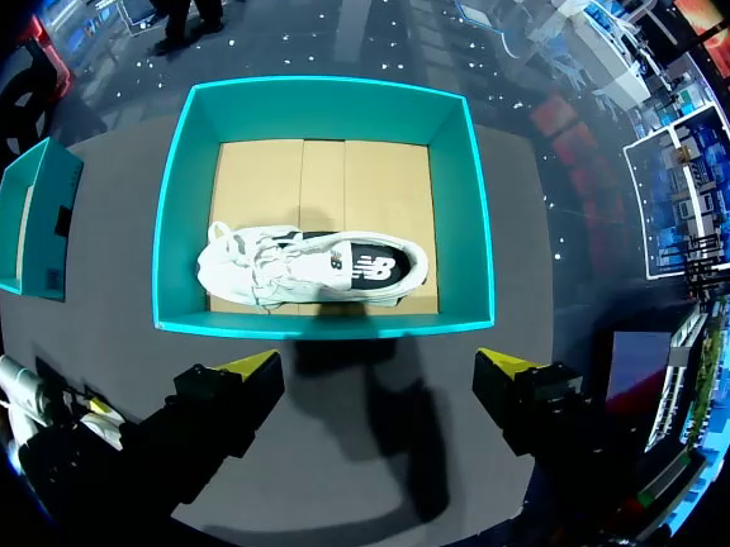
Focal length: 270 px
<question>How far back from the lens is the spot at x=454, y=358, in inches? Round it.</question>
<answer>approx. 16in</answer>
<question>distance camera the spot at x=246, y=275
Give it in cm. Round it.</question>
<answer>approx. 29cm</answer>
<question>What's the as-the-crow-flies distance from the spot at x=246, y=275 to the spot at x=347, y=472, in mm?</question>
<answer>approx. 359mm</answer>
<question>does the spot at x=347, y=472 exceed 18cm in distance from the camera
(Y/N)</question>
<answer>Y</answer>
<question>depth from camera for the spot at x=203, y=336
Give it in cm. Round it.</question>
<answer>approx. 35cm</answer>
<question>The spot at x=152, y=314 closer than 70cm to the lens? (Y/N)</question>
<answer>Y</answer>
